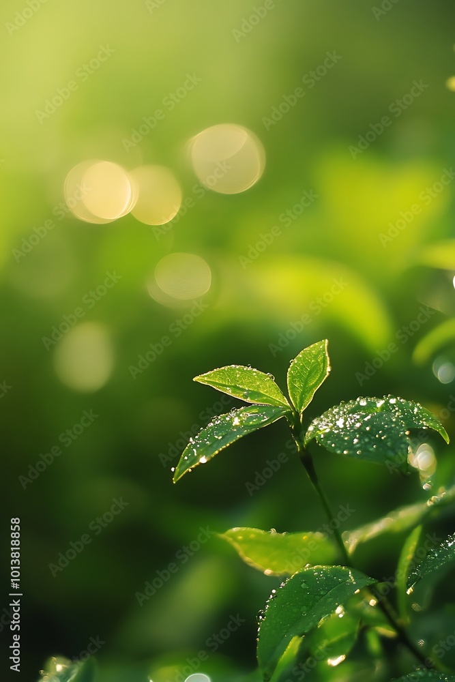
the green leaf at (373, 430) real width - 18 mm.
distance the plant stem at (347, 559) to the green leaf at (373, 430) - 53 mm.
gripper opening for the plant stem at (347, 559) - 2 mm.
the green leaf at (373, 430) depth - 249 mm.
